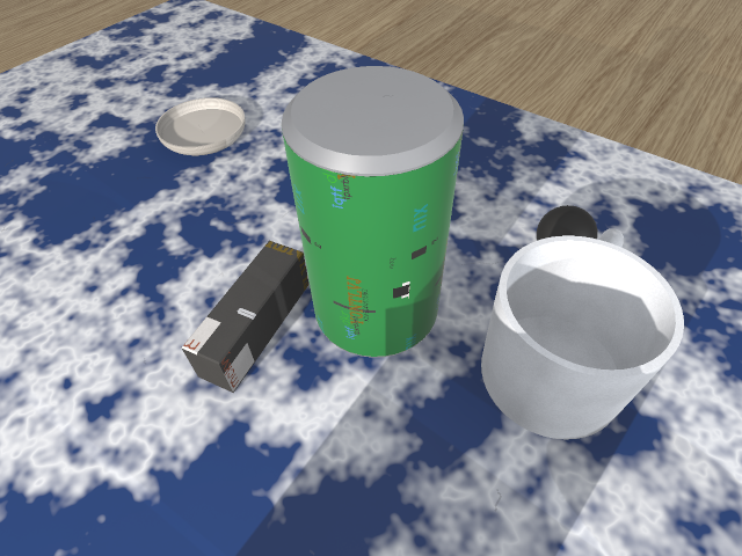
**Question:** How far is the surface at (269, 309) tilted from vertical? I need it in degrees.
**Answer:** 0

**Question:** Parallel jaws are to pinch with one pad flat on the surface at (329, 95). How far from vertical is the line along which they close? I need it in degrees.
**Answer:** 0

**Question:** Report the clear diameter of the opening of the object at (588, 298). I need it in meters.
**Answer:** 0.06

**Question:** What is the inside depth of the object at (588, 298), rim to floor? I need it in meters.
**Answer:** 0.06

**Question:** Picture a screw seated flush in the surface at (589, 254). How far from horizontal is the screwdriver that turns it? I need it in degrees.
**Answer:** 1

